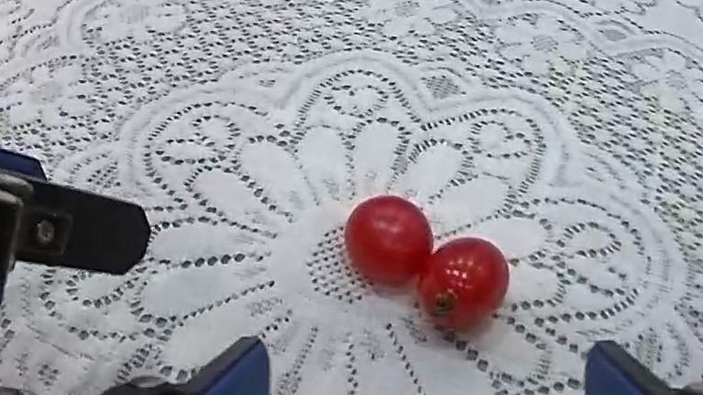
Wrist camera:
Could you tell me the width of the red fruit near (x=386, y=235)? Use m.
Answer:
0.031
